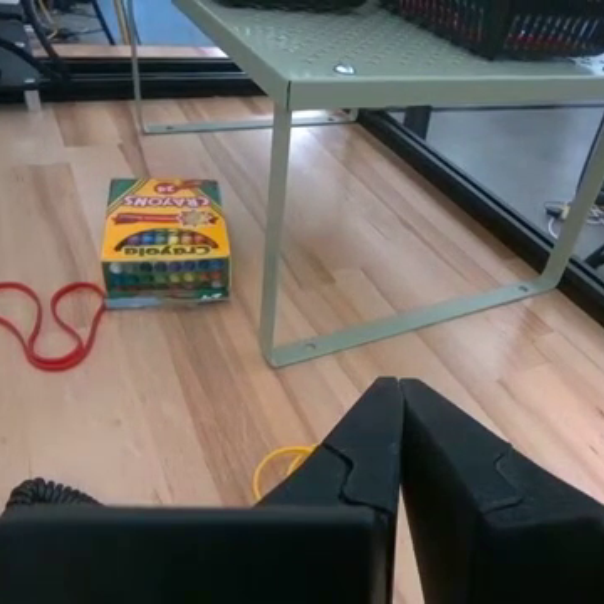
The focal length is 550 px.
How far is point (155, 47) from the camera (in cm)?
66.0
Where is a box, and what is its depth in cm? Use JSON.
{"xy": [166, 262], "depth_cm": 31.6}
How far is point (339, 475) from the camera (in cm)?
6.6
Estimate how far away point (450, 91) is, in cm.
24.6
